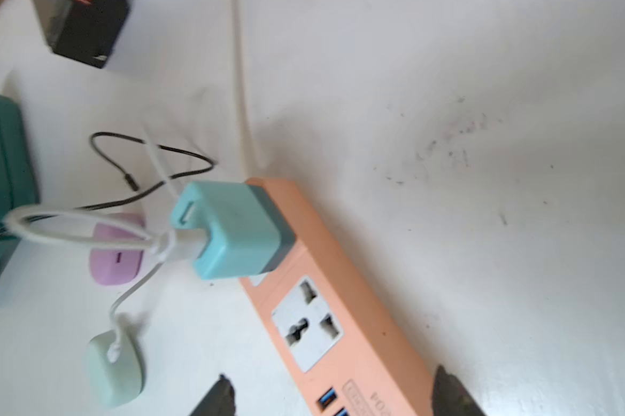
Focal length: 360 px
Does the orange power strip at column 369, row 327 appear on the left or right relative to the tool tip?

My answer: right.

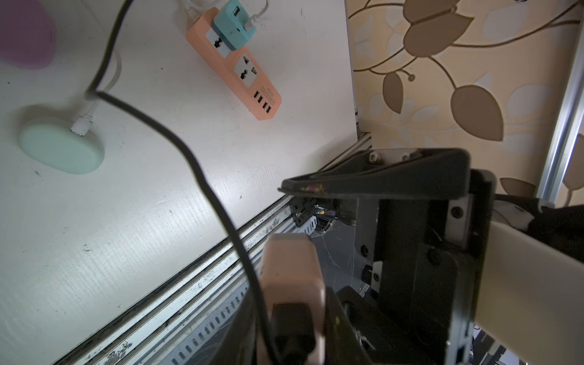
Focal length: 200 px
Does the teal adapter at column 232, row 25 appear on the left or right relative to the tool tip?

My answer: left.

